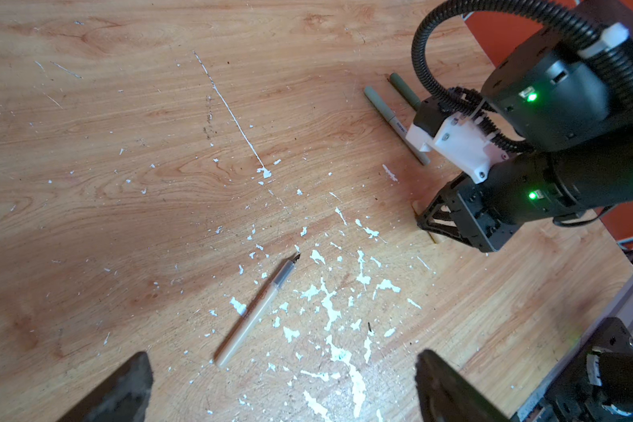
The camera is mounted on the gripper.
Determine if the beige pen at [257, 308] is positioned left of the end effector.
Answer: yes
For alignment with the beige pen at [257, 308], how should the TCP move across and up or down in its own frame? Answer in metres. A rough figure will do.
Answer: left 0.02 m and down 0.11 m
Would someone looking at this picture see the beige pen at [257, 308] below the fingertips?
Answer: no
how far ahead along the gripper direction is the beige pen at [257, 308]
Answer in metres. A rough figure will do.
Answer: 0.13 m
